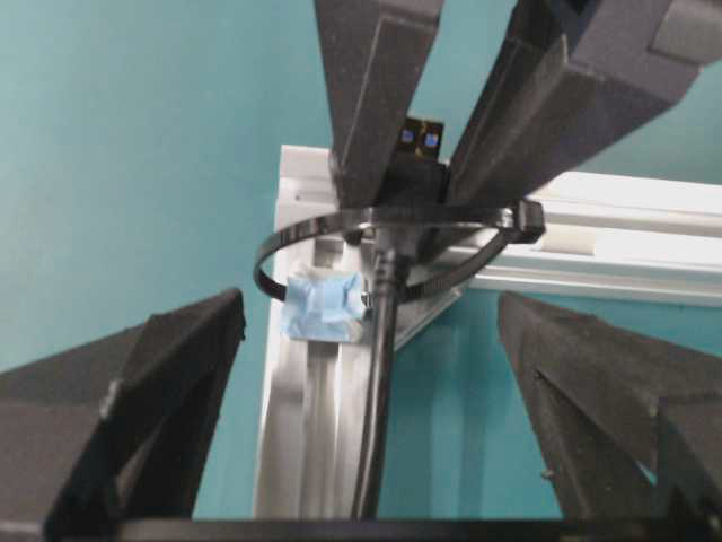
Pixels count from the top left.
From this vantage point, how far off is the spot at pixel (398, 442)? approx. 213 millimetres
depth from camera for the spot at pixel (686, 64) approx. 105 millimetres
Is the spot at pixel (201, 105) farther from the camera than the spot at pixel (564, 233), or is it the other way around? the spot at pixel (201, 105)
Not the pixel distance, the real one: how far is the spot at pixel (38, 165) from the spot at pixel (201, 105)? approx. 56 millimetres
